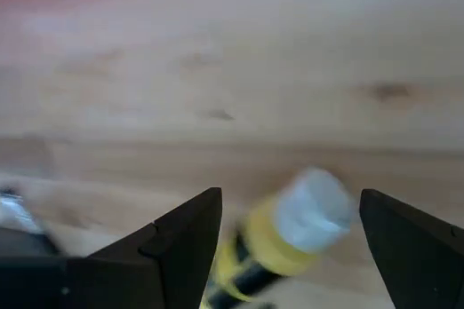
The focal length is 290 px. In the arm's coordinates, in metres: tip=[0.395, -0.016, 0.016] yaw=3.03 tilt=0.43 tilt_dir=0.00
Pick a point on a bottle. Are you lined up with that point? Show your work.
Bottle: at (281, 247)
Spot straight below the gripper: (312, 172)
Offset right in the image ~ -0.003 m
Offset up in the image ~ -0.020 m
Image right, in the arm's axes = (cos(yaw), sin(yaw)) = (cos(3.03), sin(3.03)) = (-0.994, 0.111)
Image up, in the arm's axes = (-sin(yaw), cos(yaw)) = (-0.111, -0.994)
Move = offset right * image right + offset up * image up = -0.003 * (-0.994, 0.111) + (-0.020) * (-0.111, -0.994) = (0.005, 0.020) m
Target = tip + move = (0.395, -0.016) + (0.005, 0.020) = (0.400, 0.004) m
Length of the move = sqrt(0.005**2 + 0.020**2) = 0.021 m
Lined up (within 0.02 m)? 0.021 >= 0.02, so no
